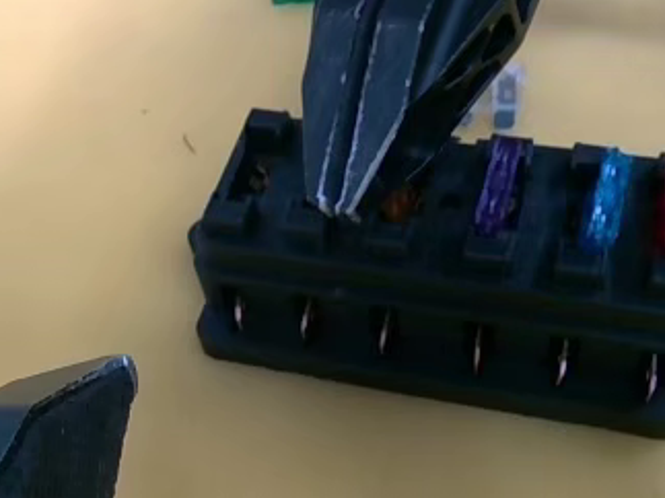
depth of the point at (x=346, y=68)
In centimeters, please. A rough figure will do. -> 12
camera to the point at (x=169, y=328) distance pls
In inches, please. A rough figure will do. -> 7
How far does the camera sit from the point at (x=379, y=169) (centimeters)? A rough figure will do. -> 12
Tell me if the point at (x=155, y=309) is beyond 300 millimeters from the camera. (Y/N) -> N
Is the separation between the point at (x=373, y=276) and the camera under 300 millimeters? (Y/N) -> Y
